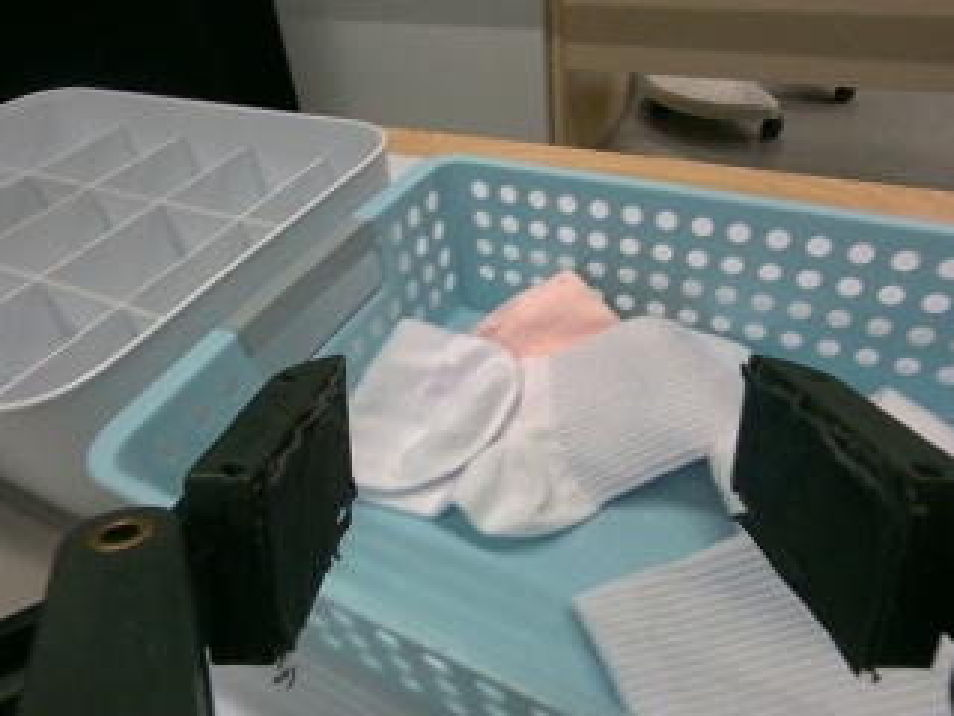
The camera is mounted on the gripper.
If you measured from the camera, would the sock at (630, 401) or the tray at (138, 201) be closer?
the sock
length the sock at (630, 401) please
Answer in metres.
0.135 metres
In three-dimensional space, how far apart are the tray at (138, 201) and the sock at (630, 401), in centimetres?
30.1 centimetres
